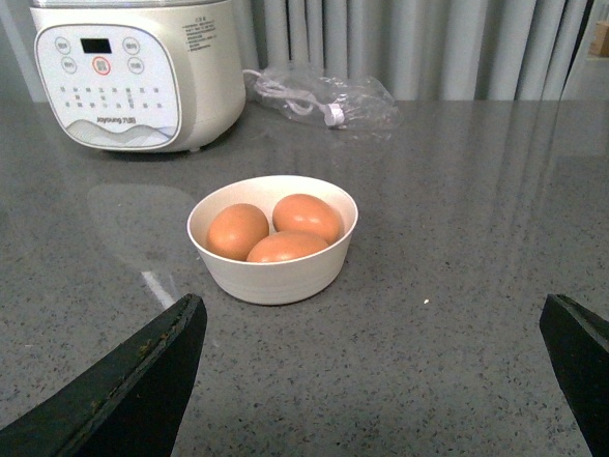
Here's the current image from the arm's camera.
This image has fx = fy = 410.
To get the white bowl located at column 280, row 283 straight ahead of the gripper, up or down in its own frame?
Down.
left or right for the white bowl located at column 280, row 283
Left.
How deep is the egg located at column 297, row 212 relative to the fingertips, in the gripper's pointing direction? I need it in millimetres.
184 millimetres.
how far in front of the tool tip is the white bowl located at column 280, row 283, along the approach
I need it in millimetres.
122 millimetres.
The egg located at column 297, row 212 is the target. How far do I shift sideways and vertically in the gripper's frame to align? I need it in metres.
0.034 metres left, 0.080 metres down.
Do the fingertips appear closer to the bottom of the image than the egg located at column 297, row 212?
Yes.
